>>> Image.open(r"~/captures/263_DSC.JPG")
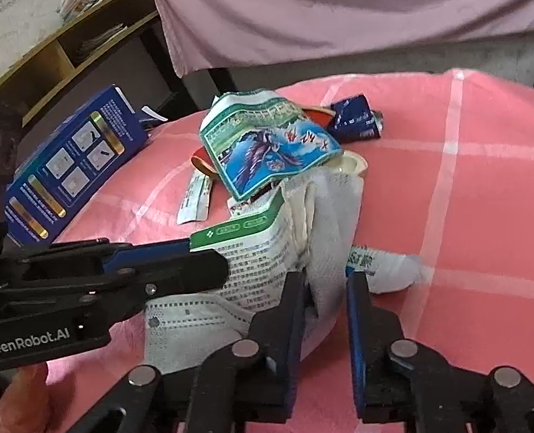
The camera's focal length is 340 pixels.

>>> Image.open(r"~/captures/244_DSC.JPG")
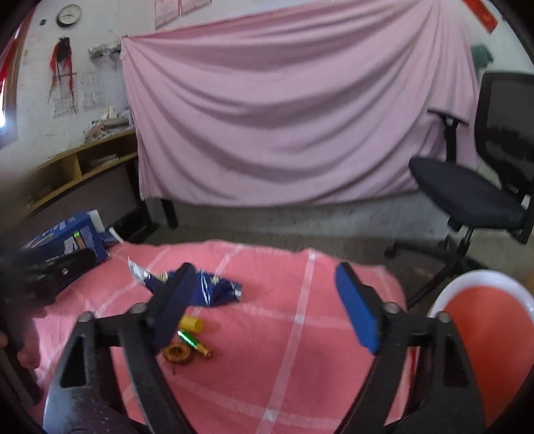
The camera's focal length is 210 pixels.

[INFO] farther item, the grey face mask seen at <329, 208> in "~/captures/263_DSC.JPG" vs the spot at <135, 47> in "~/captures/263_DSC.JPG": the spot at <135, 47> in "~/captures/263_DSC.JPG"
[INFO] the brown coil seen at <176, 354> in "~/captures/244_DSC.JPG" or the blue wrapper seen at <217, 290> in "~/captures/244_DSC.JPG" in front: the brown coil
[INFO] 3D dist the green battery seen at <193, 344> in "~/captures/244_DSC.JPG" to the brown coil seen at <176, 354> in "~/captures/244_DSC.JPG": 19 mm
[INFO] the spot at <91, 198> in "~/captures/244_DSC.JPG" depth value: 950 mm
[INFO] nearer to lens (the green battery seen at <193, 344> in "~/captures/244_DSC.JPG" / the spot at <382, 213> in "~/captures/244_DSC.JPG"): the green battery seen at <193, 344> in "~/captures/244_DSC.JPG"
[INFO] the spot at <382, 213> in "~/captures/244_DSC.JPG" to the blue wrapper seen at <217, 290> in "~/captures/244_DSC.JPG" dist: 1014 mm
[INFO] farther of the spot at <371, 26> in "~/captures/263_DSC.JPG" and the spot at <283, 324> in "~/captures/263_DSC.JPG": the spot at <371, 26> in "~/captures/263_DSC.JPG"
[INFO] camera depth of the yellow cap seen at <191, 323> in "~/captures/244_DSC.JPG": 163 mm
